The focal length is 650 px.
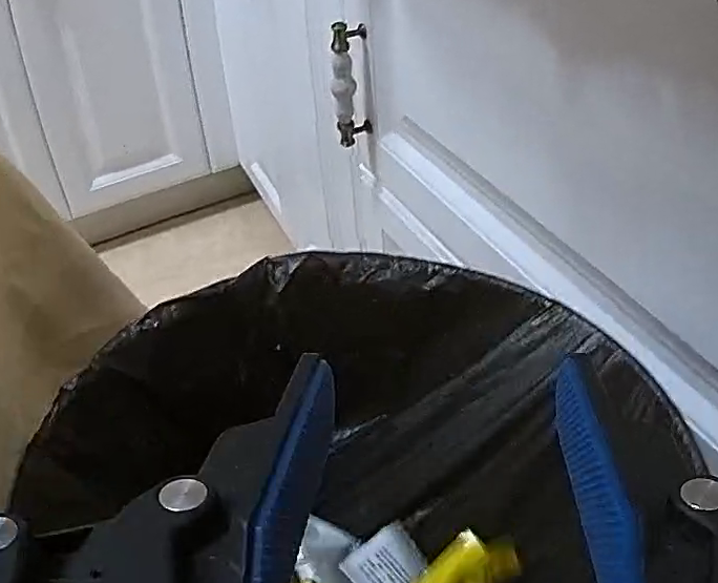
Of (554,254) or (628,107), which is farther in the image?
(554,254)

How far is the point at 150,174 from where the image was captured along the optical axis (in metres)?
1.193

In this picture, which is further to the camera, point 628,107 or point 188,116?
point 188,116

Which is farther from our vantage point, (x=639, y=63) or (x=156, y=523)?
(x=639, y=63)

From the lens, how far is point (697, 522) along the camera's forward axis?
7.0 centimetres

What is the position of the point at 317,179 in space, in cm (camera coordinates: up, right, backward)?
(13.6, -5.2, -78.3)

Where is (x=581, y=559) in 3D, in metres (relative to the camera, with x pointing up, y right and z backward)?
(-0.120, 0.092, -0.255)

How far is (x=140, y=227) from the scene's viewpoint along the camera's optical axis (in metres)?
1.250

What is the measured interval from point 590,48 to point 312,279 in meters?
0.180

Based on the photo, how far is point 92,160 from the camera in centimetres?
111.8

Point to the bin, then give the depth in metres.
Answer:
(151, 365), 0.302 metres

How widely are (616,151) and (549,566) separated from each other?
205 mm

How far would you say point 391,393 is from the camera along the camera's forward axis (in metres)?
0.336

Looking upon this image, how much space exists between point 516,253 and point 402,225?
178 millimetres

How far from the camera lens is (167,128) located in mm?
1150

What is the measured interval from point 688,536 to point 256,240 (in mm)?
1158

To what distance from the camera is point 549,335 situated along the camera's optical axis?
0.283 meters

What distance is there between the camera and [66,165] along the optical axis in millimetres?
1098
